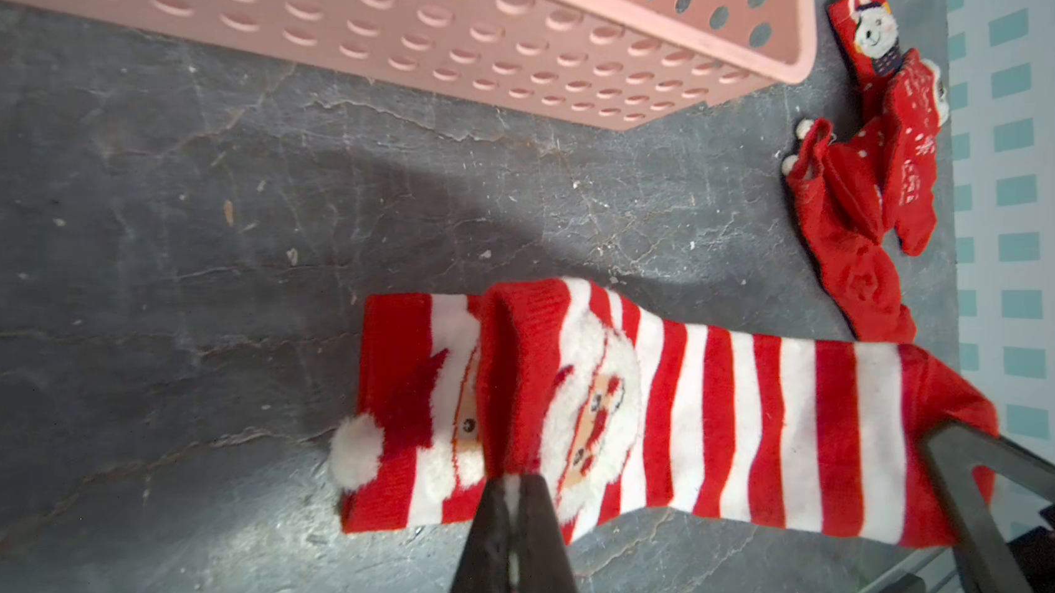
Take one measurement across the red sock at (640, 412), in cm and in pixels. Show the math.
Real size ≈ 24.5 cm
Endpoints: (358, 402), (996, 425)
Size in pixels = √((996 - 358)² + (425 - 402)²) = 638 px
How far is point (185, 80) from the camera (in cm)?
12.5
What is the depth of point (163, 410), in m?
0.120
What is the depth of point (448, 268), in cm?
16.5
